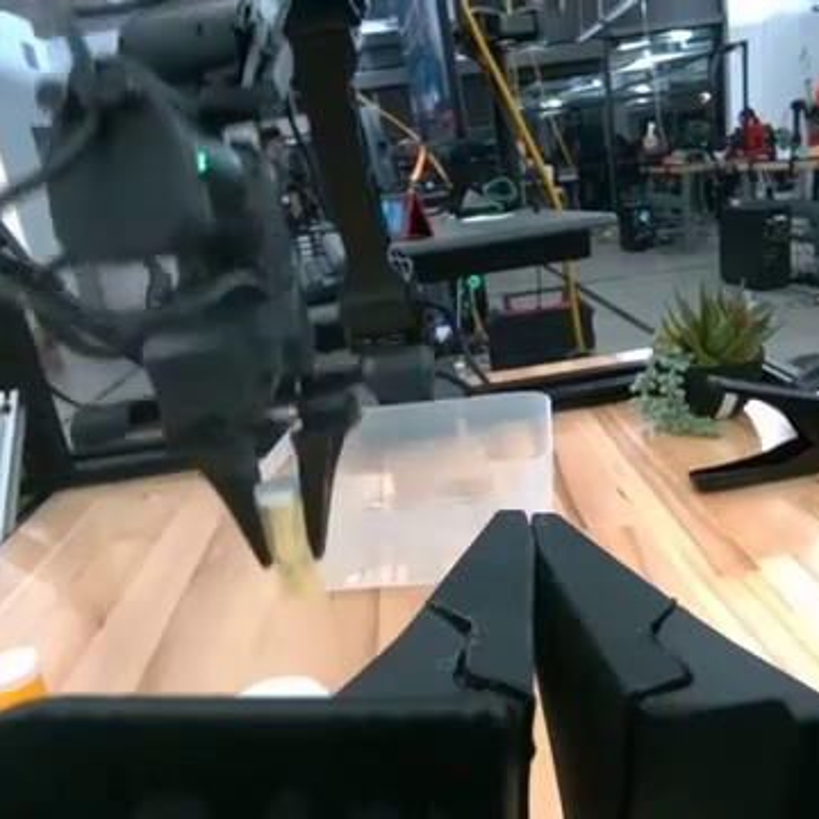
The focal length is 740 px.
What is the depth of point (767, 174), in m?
4.623
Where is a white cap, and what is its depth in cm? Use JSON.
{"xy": [12, 667], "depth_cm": 33.7}
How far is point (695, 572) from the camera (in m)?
0.453
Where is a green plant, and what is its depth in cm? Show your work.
Position in the image: (722, 326)
Edge pixels: (672, 307), (763, 349)
Size in the image = √((763 − 672)² + (349 − 307)²) = 100 px
Real size ≈ 9.0 cm
Depth = focal length × real size / size in the image = 740 × 9.0 / 100 = 66.6 cm
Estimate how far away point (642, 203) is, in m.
4.913
